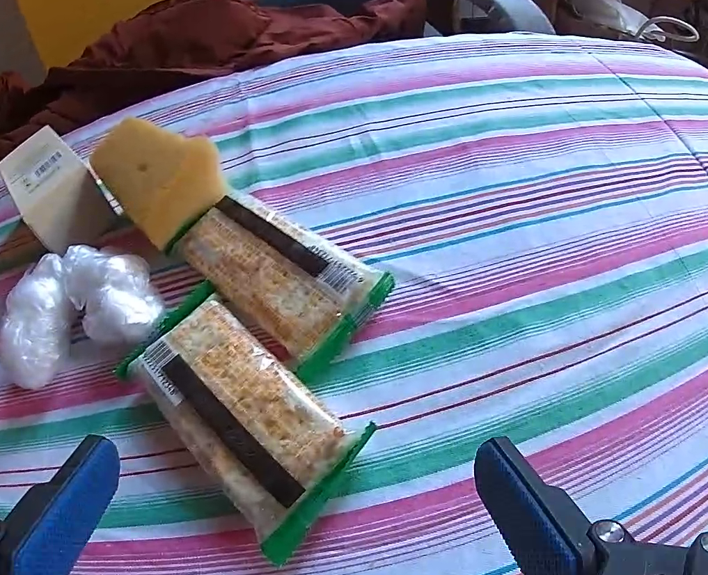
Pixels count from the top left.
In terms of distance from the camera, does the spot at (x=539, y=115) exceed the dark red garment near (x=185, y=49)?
No.
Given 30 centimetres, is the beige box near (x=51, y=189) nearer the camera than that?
Yes.
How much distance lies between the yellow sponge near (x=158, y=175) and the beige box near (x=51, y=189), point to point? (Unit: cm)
7.4 centimetres.
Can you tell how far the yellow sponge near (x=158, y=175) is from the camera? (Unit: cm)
19.4 centimetres.
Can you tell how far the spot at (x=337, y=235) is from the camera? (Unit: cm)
22.0 centimetres.
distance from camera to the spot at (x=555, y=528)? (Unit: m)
0.071 metres.
